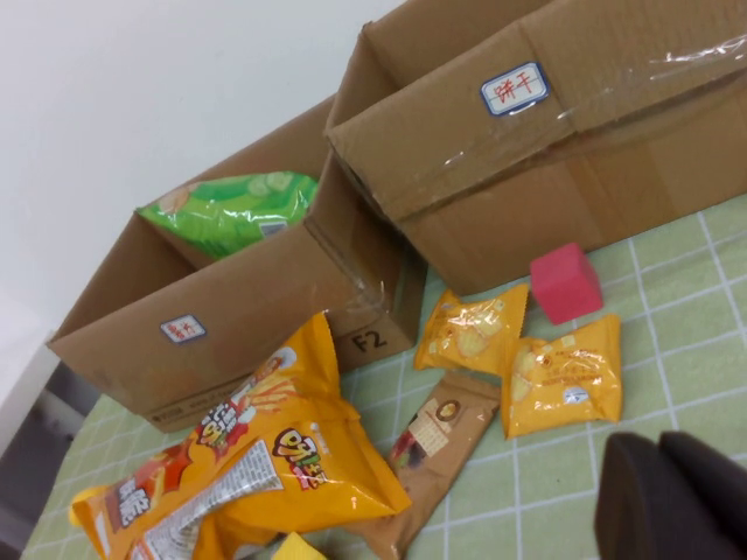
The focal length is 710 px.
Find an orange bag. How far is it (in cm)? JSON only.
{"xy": [281, 460], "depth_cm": 45.3}
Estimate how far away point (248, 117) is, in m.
0.714
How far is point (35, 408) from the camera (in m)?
0.998
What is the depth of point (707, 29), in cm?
40.9
